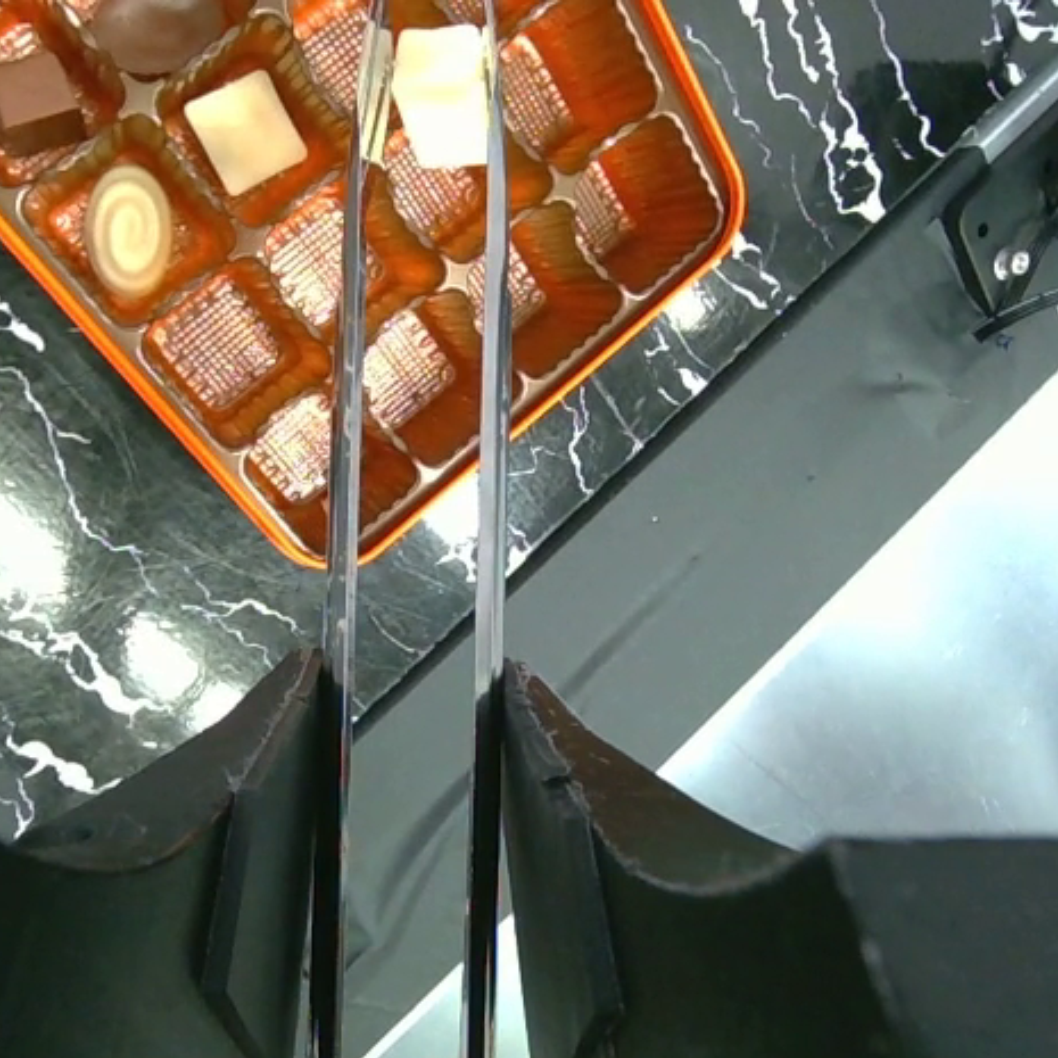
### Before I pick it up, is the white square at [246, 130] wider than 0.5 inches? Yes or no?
yes

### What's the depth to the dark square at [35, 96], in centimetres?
22.4 centimetres

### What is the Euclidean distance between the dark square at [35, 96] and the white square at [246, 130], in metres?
0.058 metres

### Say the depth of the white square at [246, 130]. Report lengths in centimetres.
25.7 centimetres

